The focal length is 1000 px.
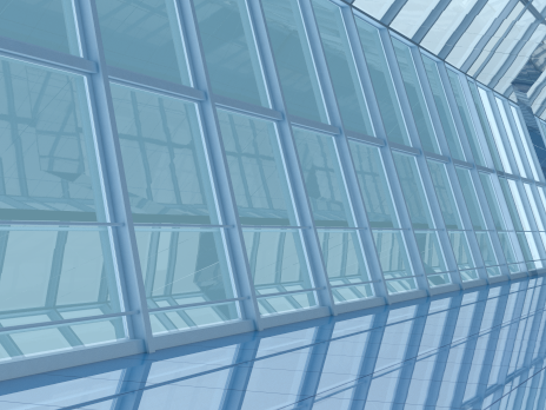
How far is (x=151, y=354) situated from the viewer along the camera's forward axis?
831cm

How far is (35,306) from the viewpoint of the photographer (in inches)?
1706

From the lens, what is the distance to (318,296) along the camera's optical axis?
39.6ft

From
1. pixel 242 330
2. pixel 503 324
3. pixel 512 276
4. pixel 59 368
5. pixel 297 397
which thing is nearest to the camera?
pixel 297 397

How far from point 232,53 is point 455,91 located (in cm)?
870

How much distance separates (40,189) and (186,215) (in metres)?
9.50

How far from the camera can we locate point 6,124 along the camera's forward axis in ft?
149

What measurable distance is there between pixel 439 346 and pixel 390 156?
284 inches

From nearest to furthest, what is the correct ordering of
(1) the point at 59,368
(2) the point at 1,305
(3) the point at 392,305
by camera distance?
(1) the point at 59,368 < (3) the point at 392,305 < (2) the point at 1,305

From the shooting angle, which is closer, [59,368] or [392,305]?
[59,368]

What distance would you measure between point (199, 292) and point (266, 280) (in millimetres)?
3616

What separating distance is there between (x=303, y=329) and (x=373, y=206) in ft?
69.4

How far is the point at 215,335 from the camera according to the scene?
951 cm

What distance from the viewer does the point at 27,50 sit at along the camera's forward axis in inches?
309

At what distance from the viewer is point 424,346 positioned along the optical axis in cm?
902

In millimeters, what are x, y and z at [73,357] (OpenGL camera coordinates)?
(-1368, -982, -7573)

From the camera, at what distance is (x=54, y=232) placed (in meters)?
42.8

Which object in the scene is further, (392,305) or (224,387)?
(392,305)

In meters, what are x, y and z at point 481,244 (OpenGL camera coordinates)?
(6.90, -1.22, -34.42)

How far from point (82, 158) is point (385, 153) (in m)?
27.7

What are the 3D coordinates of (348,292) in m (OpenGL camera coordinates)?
(2.23, -2.39, -30.95)

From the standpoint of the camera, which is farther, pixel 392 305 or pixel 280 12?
pixel 280 12

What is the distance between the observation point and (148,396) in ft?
20.8
